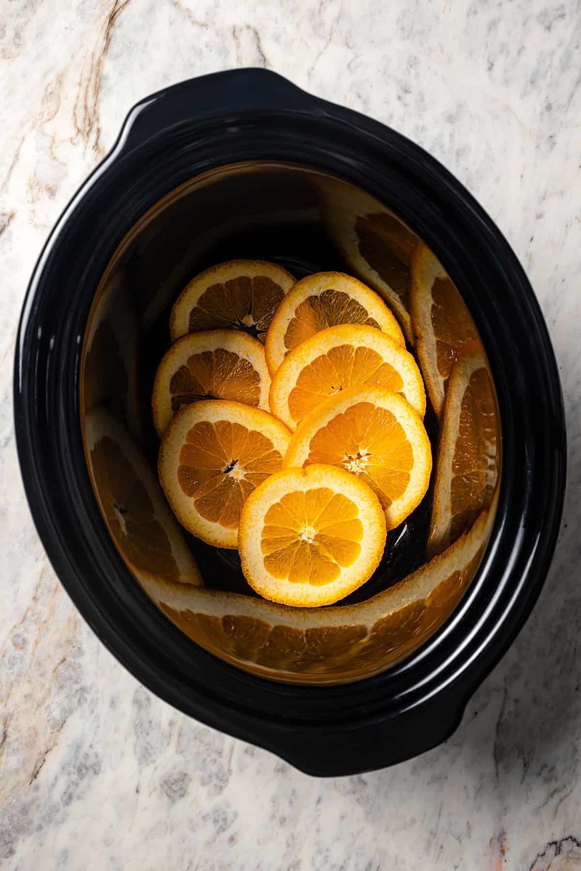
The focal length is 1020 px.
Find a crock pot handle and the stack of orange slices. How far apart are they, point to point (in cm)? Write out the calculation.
Crock pot handle: pixel (212, 102), depth ~ 50.5 cm
Stack of orange slices: pixel (295, 427), depth ~ 60.8 cm
Difference across the image ~ 16.6 cm
Depth difference = 60.8 - 50.5 = 10.3 cm
Total distance = sqrt(difference across the image**2 + depth difference**2) = sqrt(16.6**2 + 10.3**2) = 19.5 cm
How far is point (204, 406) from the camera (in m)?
0.60
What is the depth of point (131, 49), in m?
0.66
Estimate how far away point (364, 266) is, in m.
0.60
